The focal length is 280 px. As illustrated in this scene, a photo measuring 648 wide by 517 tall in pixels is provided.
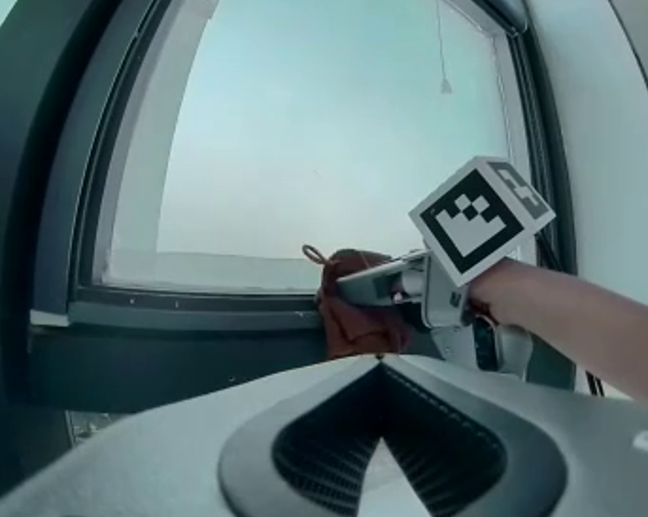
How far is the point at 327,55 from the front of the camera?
37.7cm

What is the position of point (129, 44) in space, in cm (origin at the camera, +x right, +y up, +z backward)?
(-18.7, 18.6, -19.7)

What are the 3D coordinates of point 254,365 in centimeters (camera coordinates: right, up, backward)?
(-6.6, -10.0, -26.5)

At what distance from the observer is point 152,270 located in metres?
0.29

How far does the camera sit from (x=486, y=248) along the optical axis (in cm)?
16.0

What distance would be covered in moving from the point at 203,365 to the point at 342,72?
43.0 centimetres

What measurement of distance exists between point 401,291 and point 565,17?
97.9cm

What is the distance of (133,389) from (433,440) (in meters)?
0.24

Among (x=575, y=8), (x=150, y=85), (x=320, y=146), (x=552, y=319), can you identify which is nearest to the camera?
(x=552, y=319)

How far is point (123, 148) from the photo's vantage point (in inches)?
10.13

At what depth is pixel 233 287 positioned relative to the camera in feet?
1.06

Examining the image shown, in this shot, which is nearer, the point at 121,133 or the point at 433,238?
the point at 433,238

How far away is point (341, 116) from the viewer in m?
0.39

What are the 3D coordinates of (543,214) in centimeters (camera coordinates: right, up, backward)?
(14.6, 2.7, -15.6)

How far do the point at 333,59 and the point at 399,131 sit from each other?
6.30 inches

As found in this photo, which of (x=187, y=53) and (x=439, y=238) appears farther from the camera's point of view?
(x=187, y=53)

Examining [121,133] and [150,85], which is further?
[150,85]

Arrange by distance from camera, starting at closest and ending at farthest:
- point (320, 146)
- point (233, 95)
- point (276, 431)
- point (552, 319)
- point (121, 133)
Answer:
point (276, 431)
point (552, 319)
point (121, 133)
point (233, 95)
point (320, 146)

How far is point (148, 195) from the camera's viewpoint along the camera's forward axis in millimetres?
286

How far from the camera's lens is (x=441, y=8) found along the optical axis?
512mm

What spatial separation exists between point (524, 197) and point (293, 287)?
0.27 metres

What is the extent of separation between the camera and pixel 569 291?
0.15m

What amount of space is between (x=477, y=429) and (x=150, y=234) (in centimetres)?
32.4
